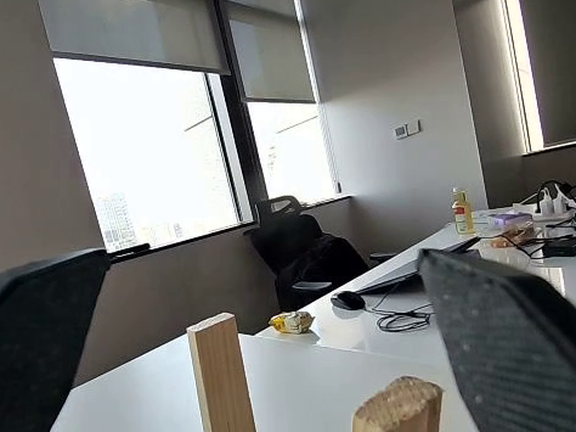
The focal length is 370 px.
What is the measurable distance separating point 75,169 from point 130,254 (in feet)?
1.338

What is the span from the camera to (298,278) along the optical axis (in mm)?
1766

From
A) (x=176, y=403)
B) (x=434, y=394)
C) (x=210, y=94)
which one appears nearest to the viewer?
(x=434, y=394)

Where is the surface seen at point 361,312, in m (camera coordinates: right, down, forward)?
(0.180, 0.237, 0.901)

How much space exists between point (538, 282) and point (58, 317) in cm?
9.0

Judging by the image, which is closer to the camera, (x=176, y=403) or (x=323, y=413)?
(x=323, y=413)

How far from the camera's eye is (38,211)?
4.479 feet

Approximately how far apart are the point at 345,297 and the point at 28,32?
1.565 m

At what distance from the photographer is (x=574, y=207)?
137.9cm

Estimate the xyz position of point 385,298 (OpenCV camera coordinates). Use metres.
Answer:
(0.253, 0.215, 0.955)

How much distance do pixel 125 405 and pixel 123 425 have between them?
7.1 centimetres

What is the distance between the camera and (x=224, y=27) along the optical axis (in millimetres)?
2251

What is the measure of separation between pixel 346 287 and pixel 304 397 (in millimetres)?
567

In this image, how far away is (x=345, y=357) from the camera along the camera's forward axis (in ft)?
2.259

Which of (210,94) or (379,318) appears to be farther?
(210,94)

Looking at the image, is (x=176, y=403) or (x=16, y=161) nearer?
(x=176, y=403)

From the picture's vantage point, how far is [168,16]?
2019 millimetres

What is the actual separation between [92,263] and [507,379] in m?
0.089

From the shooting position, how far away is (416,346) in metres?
0.681

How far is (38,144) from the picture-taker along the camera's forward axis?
1402mm

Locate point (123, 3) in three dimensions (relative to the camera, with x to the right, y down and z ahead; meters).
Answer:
(-0.807, -1.040, 1.846)

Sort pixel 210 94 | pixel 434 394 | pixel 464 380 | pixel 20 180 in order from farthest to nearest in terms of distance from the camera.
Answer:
pixel 210 94, pixel 20 180, pixel 434 394, pixel 464 380

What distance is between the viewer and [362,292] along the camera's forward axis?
101.3 centimetres
